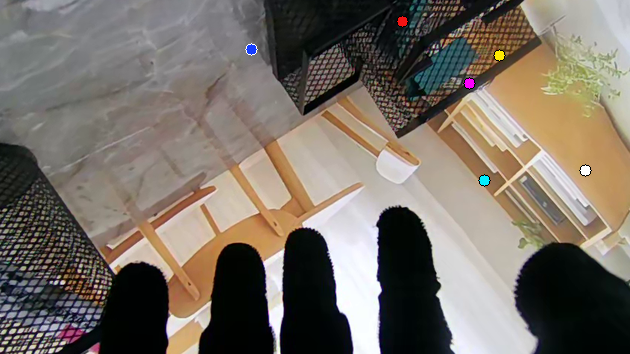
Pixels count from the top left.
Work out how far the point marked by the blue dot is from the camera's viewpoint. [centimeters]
26.0 cm

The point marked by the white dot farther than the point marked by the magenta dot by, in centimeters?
27.7 cm

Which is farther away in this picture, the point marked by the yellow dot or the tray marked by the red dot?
the point marked by the yellow dot

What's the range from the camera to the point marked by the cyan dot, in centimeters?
52.1 cm

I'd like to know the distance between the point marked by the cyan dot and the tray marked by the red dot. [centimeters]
35.5 cm

